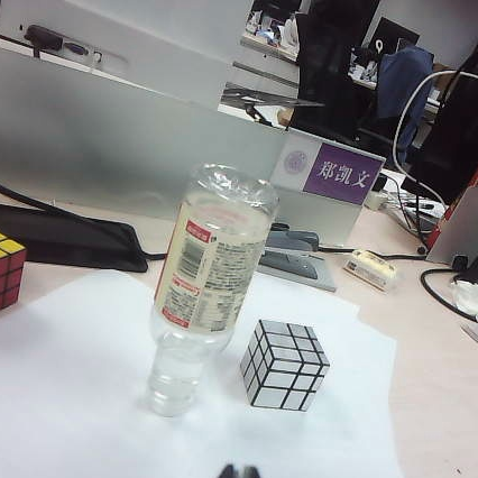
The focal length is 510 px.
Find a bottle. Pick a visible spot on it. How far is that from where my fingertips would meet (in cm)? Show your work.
Where the fingertips would meet: pixel (240, 474), depth ≈ 9.5 cm
Bottle: pixel (208, 282), depth ≈ 33.9 cm
Forward = object depth − fingertip depth = 33.9 − 9.5 = 24.4 cm
Right of the fingertips ≈ -4.5 cm
Down from the fingertips ≈ -3.0 cm
Total distance = √(forward² + right² + down²) = √(24.4² + (-4.5)² + (-3.0)²) = 25.0 cm
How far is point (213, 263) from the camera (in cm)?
33.3
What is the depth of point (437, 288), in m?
0.886
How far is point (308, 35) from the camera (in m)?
2.087
